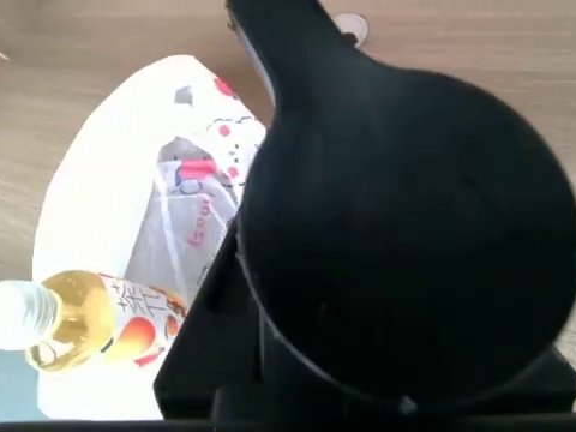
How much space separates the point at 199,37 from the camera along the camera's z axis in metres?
0.525

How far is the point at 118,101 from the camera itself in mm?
397

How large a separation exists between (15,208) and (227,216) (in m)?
0.326

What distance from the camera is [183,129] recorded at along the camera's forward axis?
43.7 centimetres

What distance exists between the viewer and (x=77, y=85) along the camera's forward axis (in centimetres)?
57.9

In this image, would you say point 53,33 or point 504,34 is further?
point 53,33

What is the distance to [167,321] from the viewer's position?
0.338 metres

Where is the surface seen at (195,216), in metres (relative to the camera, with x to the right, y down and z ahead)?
(-0.101, 0.001, 0.433)

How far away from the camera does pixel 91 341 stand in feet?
0.872

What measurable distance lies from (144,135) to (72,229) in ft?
0.405

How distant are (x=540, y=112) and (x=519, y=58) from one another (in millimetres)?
63

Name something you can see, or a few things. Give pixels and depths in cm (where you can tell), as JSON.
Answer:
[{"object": "dark bottle", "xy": [411, 240]}, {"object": "bag", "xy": [111, 204], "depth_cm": 42.7}]

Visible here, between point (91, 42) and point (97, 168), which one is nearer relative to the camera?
point (97, 168)

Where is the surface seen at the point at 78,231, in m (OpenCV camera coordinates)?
(-0.215, 0.015, 0.408)

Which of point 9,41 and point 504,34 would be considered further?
point 9,41

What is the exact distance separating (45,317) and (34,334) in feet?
0.035

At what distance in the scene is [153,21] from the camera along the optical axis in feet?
1.881

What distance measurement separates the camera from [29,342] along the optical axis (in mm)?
239
